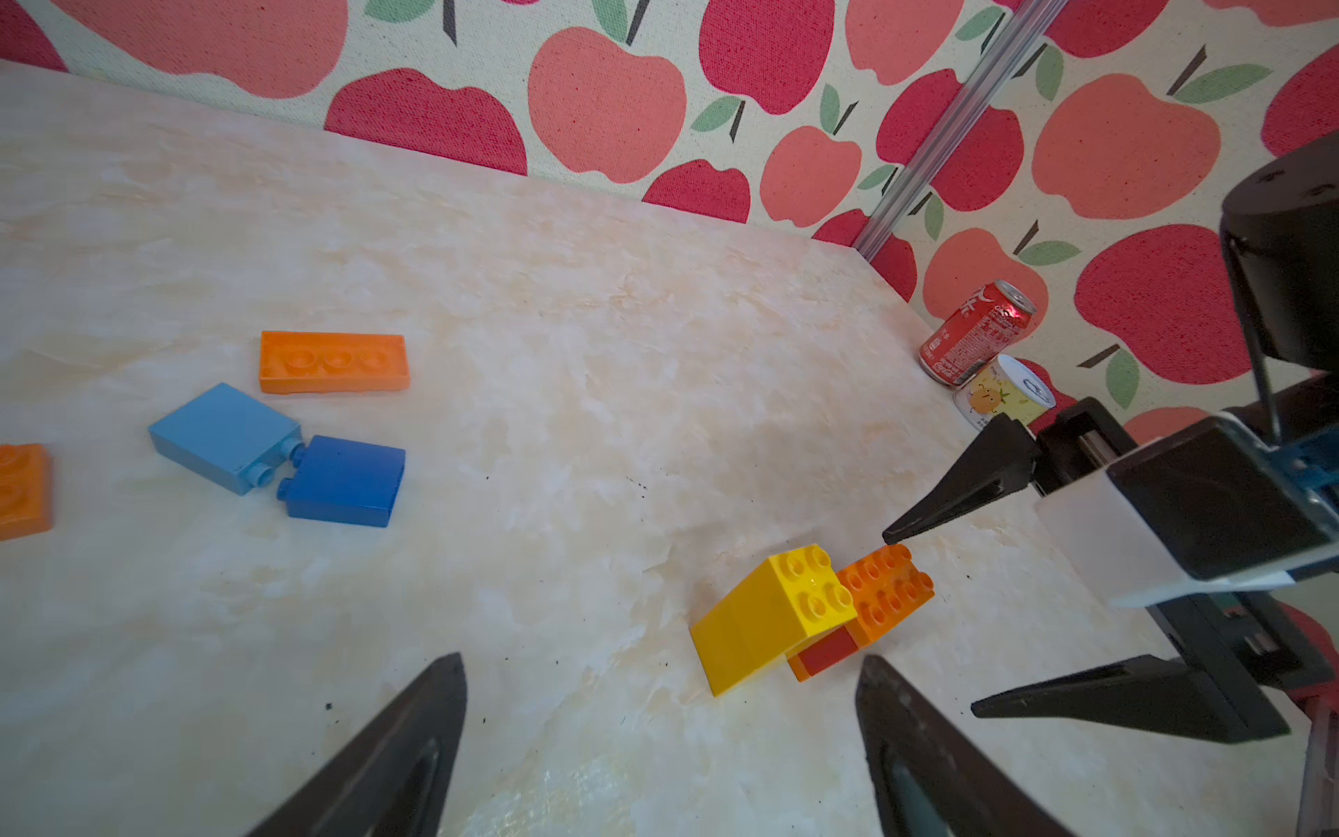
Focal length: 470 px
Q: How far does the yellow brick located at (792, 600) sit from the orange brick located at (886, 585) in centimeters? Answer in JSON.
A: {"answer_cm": 8.4}
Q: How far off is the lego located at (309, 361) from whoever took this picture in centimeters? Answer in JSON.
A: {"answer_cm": 23.8}
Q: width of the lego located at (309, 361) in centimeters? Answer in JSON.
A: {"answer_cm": 3.2}
